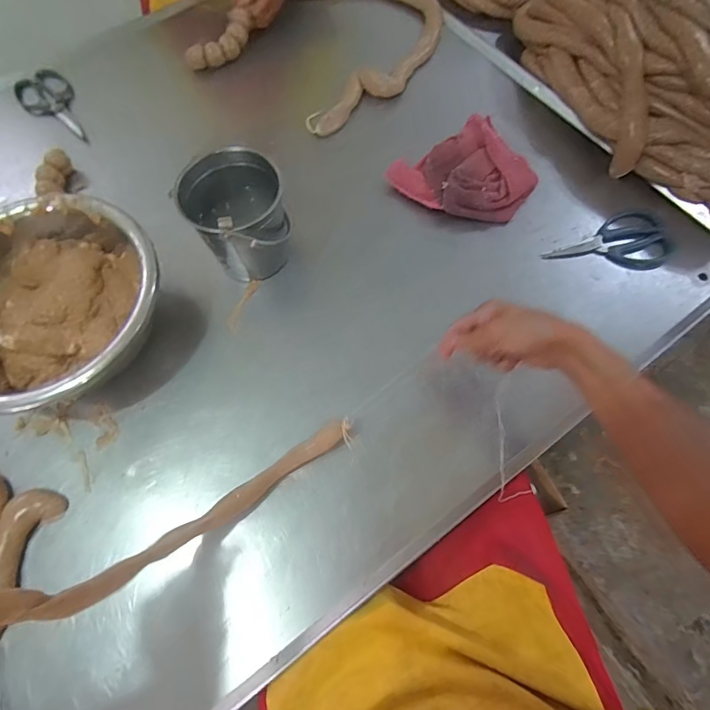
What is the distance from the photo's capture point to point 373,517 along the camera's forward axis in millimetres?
520

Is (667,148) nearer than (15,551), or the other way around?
(15,551)

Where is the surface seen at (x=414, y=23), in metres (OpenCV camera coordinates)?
(0.121, -0.672, 0.873)

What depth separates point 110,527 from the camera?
51.8 cm

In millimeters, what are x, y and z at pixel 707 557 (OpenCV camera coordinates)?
(265, 152, 325)

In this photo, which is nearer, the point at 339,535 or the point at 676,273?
the point at 339,535

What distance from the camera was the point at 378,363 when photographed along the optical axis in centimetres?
60.4

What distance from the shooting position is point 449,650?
424 mm

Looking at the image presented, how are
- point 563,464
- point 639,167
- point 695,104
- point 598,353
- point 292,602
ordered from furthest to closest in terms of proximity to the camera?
point 563,464, point 639,167, point 695,104, point 292,602, point 598,353

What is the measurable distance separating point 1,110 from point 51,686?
35.90 inches

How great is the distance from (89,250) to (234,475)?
383 mm

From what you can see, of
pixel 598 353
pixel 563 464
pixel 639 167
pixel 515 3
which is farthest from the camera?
pixel 563 464

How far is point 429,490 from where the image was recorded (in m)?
0.534

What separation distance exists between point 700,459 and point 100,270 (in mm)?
707

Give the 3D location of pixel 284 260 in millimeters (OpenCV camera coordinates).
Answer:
(-109, -147, 667)

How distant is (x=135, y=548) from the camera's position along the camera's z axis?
50.7cm

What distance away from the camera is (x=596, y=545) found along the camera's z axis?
119.8 centimetres

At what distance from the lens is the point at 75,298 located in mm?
574

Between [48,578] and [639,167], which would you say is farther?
[639,167]

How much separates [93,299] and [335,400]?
0.355m

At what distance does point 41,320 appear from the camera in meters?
0.559

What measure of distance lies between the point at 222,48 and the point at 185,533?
2.713 feet

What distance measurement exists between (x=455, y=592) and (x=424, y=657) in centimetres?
8.1
